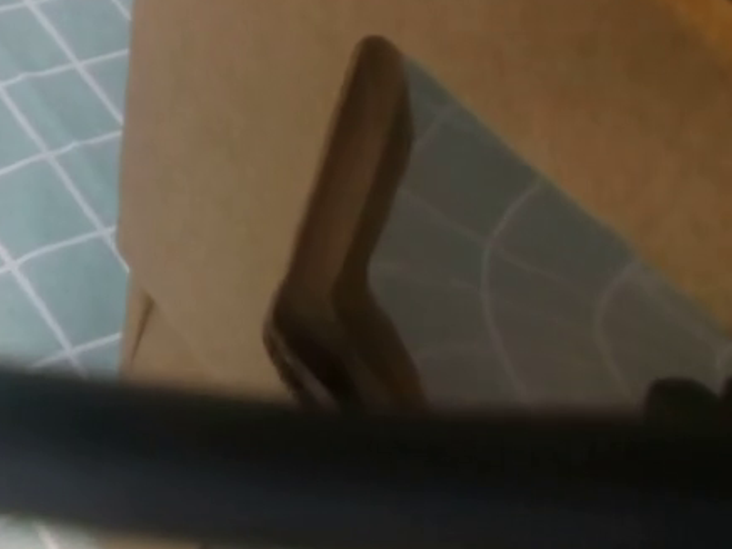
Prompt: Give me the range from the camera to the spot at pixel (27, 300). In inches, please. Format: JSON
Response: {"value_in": 15.7}

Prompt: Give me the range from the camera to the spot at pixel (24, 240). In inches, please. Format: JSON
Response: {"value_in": 16.4}

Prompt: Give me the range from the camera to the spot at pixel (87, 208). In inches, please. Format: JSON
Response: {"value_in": 17.1}

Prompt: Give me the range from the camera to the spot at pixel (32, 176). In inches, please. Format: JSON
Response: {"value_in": 17.3}

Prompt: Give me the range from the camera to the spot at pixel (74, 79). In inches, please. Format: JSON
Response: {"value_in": 19.0}

